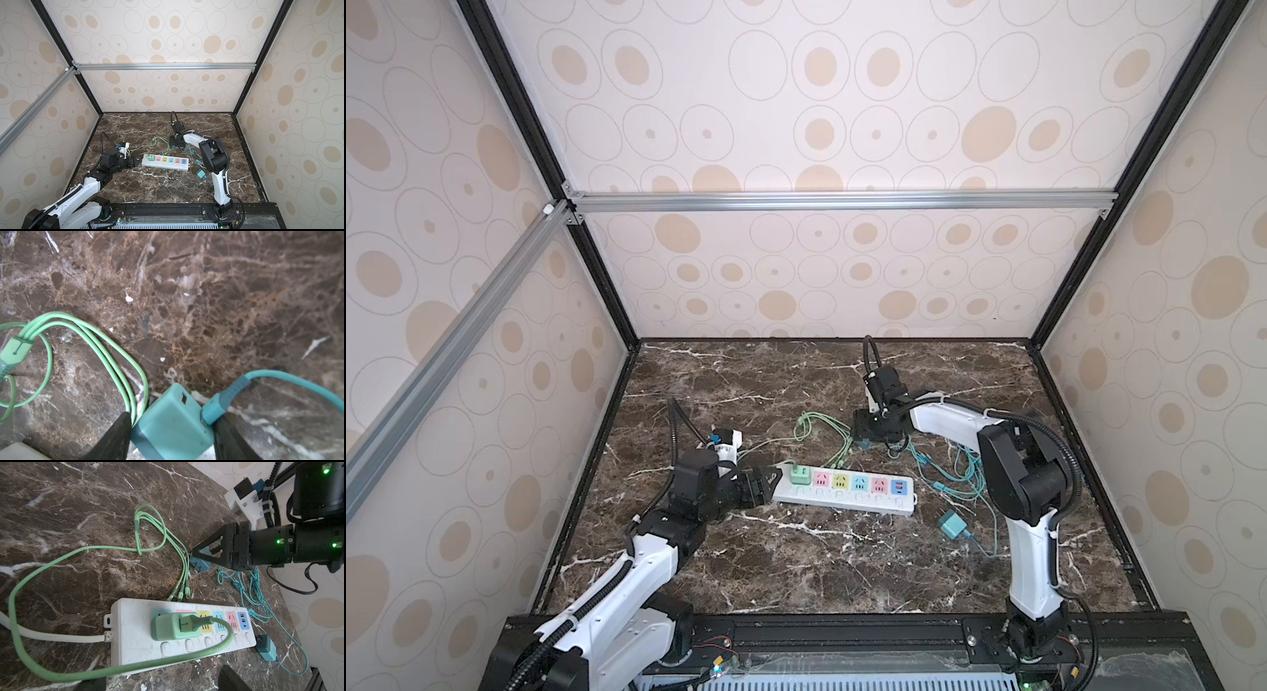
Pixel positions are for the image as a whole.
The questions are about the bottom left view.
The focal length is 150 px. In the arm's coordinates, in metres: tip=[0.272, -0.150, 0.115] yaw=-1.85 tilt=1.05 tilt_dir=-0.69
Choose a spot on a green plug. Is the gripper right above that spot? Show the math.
Green plug: pixel (172, 626)
Where the gripper would land: (116, 670)
Gap right in the picture ≈ 0.037 m
Gap up in the picture ≈ 0.038 m
Picture right, in the arm's axes = (cos(yaw), sin(yaw)) = (cos(-1.85), sin(-1.85)) = (-0.276, -0.961)
Picture up, in the arm's axes = (-sin(yaw), cos(yaw)) = (0.961, -0.276)
Move = gap right × picture right + gap up × picture up = 0.037 × (-0.276, -0.961) + 0.038 × (0.961, -0.276) = (0.026, -0.046) m
Goal = tip + move = (0.272, -0.150) + (0.026, -0.046) = (0.298, -0.196) m
Length of the move = √(0.026² + (-0.046)²) = 0.053 m
Lined up (within 0.02 m)? 0.053 ≥ 0.02, so no
